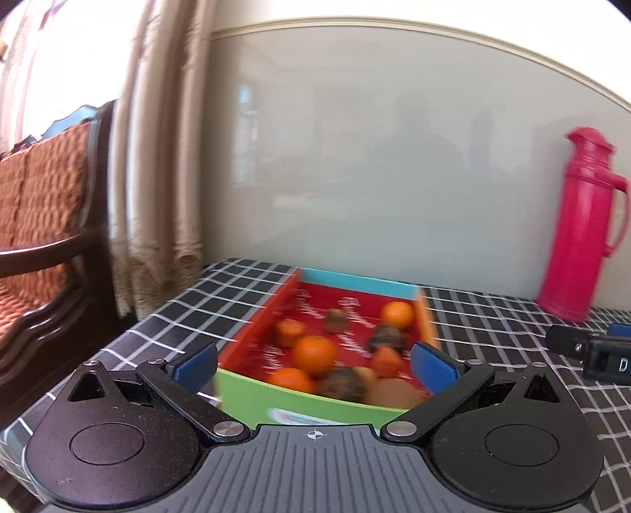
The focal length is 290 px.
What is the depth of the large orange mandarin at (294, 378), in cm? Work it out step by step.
Actual size: about 3.4 cm
Opposite edges: (273, 373), (314, 384)
Size in pixels = sqrt((314 - 273)^2 + (384 - 373)^2) = 42 px
Depth = focal length * actual size / size in pixels = 290 * 3.4 / 42 = 23.5 cm
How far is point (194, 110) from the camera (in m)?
0.514
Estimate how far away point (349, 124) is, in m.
0.535
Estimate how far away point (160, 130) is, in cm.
49.7
